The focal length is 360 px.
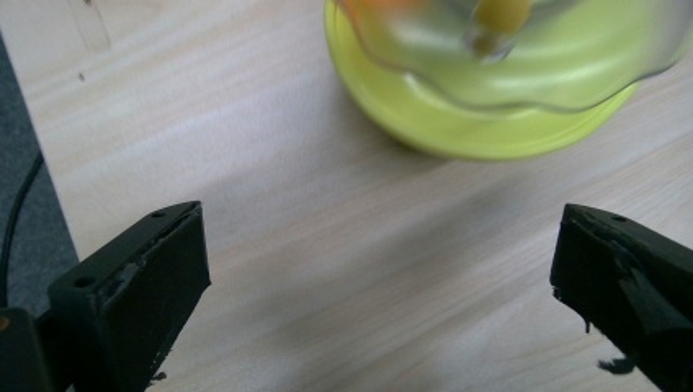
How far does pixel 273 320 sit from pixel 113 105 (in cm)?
10.1

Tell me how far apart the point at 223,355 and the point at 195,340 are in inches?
0.43

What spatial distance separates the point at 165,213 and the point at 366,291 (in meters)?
0.072

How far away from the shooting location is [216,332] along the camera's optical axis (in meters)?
0.123

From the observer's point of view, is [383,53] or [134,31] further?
[134,31]

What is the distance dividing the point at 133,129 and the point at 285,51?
65 mm

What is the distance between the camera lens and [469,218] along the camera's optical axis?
13.0 cm

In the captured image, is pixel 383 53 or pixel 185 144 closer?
pixel 383 53

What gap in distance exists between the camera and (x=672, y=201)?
0.132 meters

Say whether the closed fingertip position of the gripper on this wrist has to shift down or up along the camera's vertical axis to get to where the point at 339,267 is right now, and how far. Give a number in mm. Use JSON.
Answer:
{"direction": "down", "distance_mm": 18}

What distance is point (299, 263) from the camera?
0.127m

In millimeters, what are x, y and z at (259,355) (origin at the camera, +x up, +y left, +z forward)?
(-55, 30, 122)

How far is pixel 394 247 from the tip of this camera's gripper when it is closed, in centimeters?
2.0

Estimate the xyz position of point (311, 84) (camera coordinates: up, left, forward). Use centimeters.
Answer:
(4.3, 1.4, 13.7)

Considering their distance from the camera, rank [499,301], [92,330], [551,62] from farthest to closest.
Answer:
[499,301] > [551,62] > [92,330]

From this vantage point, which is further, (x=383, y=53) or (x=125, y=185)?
(x=125, y=185)

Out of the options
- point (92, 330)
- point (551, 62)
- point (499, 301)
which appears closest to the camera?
point (92, 330)

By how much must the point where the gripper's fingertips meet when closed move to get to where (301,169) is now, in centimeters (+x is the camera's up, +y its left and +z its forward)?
(1.8, 2.6, 1.8)

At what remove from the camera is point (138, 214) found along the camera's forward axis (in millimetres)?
129

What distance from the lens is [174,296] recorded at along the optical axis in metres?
0.075

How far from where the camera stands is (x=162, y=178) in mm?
131

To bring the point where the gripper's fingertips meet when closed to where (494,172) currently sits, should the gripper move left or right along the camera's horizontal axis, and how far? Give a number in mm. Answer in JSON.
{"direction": "right", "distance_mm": 46}

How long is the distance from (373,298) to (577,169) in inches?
3.60

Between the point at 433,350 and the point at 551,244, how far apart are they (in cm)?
5.8

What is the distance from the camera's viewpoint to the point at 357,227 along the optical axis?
129 mm

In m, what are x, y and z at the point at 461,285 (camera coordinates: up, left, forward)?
(-0.032, -0.041, 0.127)

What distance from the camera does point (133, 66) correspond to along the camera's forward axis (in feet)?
0.448
